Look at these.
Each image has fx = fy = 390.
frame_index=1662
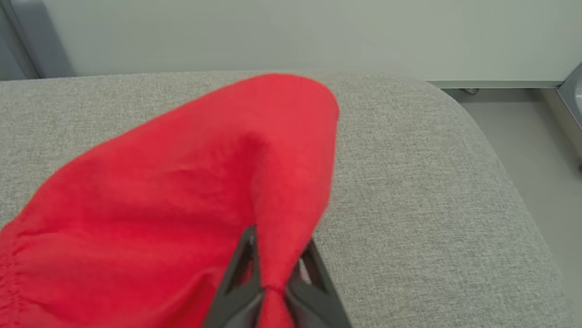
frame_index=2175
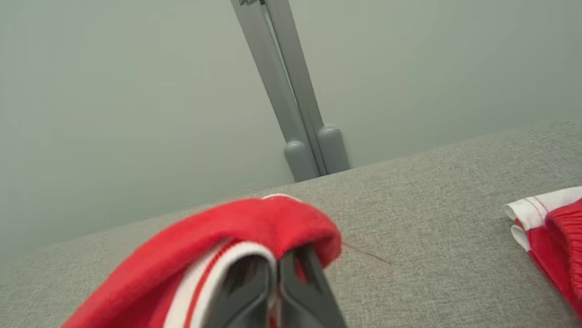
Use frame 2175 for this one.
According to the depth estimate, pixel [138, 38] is 538mm from the camera.
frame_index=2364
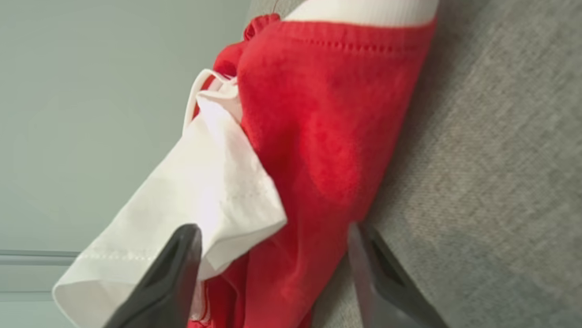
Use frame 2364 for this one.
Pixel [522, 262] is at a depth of 89mm.
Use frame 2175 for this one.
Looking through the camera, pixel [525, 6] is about 520mm away.
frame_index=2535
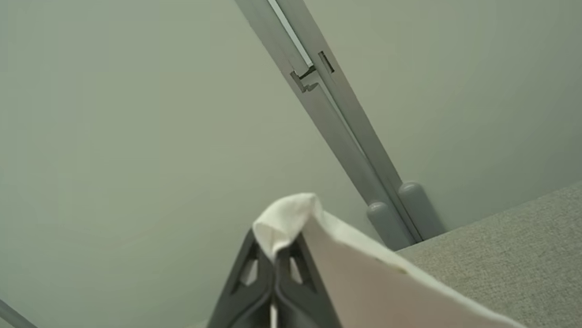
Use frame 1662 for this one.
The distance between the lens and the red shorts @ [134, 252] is 148mm.
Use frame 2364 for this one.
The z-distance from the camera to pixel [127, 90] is 687mm.
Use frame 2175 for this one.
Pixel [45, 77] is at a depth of 559mm.
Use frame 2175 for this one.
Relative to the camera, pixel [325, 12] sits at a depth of 532mm.
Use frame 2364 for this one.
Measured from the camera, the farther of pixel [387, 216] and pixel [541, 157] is pixel [387, 216].
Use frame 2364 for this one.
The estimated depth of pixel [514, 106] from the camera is 92mm.
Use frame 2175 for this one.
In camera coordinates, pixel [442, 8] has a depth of 528mm.
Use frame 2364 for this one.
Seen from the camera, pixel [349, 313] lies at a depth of 146mm.
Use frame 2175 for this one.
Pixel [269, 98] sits 597mm from the camera.
